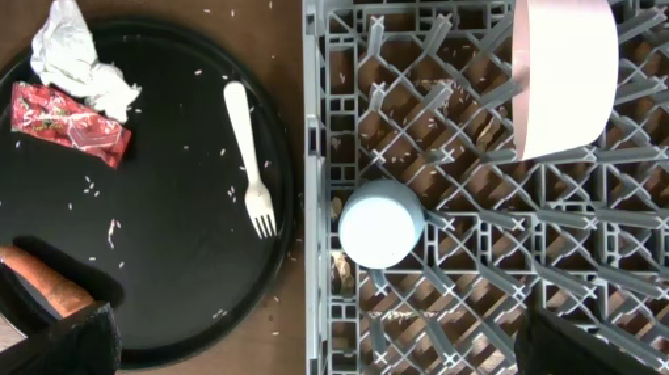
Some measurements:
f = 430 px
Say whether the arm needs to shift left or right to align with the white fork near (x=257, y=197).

left

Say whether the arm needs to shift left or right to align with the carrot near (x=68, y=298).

left

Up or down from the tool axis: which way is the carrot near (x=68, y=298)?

down

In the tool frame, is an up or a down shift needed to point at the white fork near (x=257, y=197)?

down

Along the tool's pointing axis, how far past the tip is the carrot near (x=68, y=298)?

258 millimeters

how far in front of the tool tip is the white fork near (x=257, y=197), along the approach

299 millimeters

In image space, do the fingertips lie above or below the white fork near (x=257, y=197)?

below

